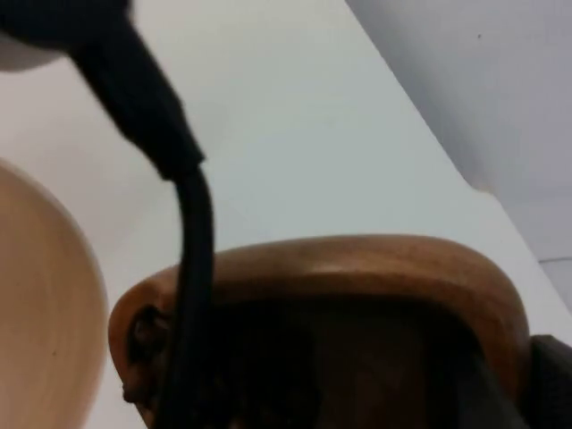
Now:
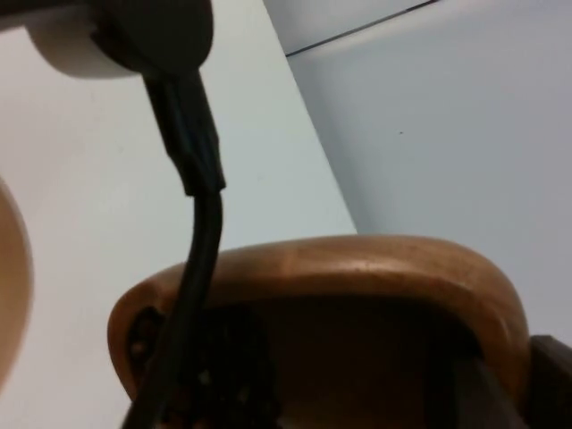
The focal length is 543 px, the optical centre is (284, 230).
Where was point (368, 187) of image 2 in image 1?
[450, 108]
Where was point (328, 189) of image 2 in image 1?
[405, 120]
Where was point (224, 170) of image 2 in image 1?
[288, 124]
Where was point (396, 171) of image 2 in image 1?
[478, 83]
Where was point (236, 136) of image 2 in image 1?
[294, 85]
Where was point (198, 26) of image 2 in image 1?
moved
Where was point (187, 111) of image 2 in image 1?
[130, 82]
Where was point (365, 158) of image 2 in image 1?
[440, 77]
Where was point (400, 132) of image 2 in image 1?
[475, 39]
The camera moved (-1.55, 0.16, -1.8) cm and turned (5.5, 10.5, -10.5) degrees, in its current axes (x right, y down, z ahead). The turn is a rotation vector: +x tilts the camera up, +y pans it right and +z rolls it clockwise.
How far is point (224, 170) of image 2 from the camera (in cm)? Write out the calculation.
Match in image 1: (288, 124)
Lens distortion: small
Without the rotation = (288, 124) rotated by (-5.5, -10.5, 10.5) degrees = (203, 170)
Parallax in x = 203 - 224 = -21 px
Pixels from centre = 203 - 284 = -81 px
Depth = (focal length * move right - pixels from centre * move ahead) / parallax = (543 * (-1.55) - (-81) * (-1.8)) / (-21) = (-841.65 - 145.8) / (-21) = -987.45 / (-21) = 47.0 cm
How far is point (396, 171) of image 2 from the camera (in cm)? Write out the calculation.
Match in image 1: (478, 83)
Lens distortion: small
Without the rotation = (478, 83) rotated by (-5.5, -10.5, 10.5) degrees = (387, 170)
Parallax in x = 387 - 396 = -9 px, too small to triangulate
Depth ~ 59.0 cm
